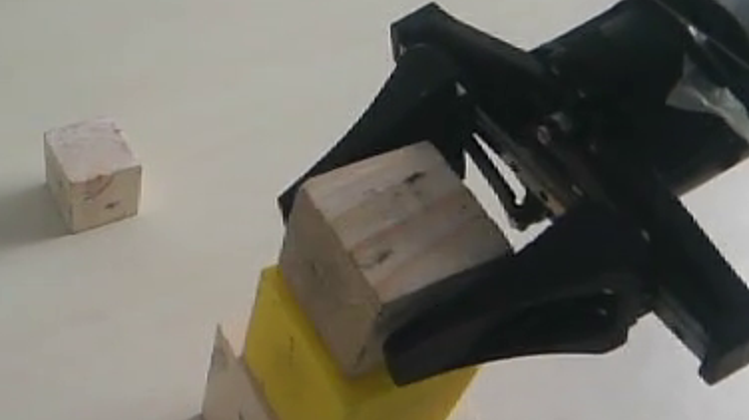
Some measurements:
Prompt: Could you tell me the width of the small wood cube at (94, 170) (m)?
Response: roughly 0.048 metres

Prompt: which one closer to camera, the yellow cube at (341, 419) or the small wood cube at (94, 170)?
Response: The yellow cube is closer to the camera.

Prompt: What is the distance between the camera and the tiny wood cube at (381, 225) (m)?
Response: I'd say 0.296 metres.

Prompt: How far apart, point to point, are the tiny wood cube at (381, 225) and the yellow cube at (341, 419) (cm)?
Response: About 6.9 centimetres.

